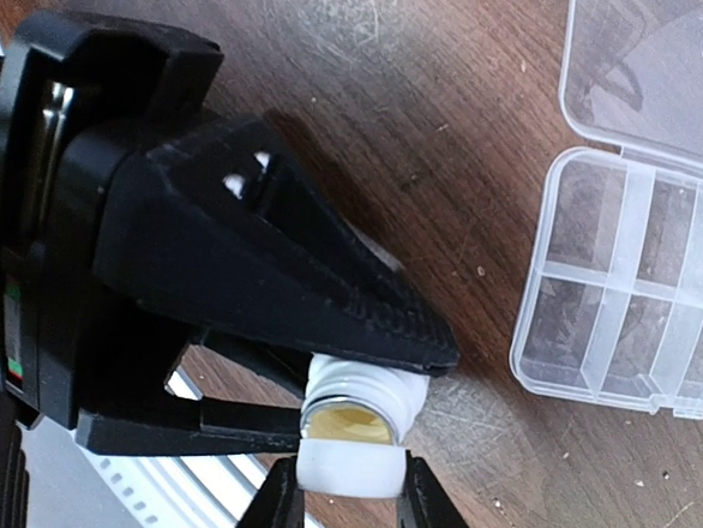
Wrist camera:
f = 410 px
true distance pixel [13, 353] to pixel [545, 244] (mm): 126
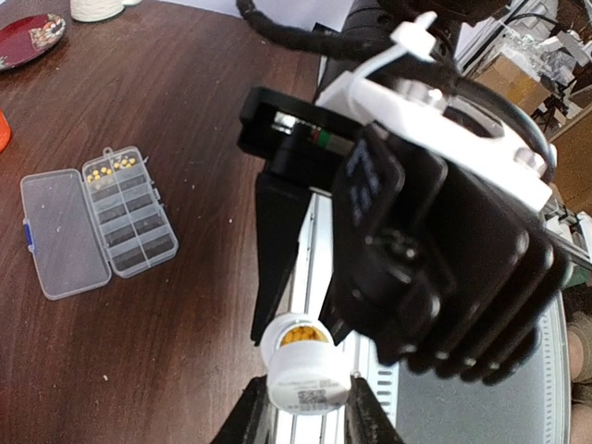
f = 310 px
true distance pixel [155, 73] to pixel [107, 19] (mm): 194
